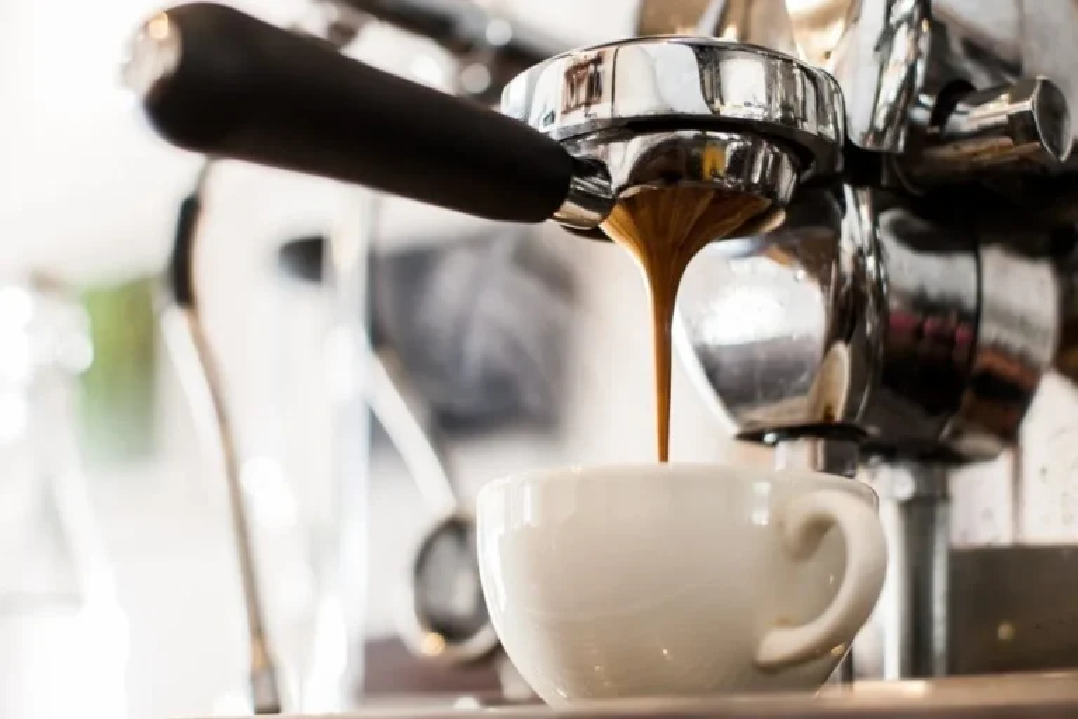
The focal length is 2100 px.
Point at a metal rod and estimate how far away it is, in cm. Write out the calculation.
Pixel: (216, 434)
Edges: (204, 165), (271, 712)
Apparent size = sqrt((271 - 204)**2 + (712 - 165)**2) = 551 px
Actual size ~ 19.3 cm
Depth = focal length * actual size / apparent size = 2100 * 19.3 / 551 = 73.6 cm
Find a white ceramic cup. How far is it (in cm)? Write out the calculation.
Pixel: (677, 577)
Edges: (483, 580), (882, 575)
Apparent size = sqrt((882 - 483)**2 + (580 - 575)**2) = 399 px
Actual size ~ 8.6 cm
Depth = focal length * actual size / apparent size = 2100 * 8.6 / 399 = 45.3 cm
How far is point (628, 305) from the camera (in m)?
0.828
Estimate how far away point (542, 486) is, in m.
0.467
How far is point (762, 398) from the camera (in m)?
0.539
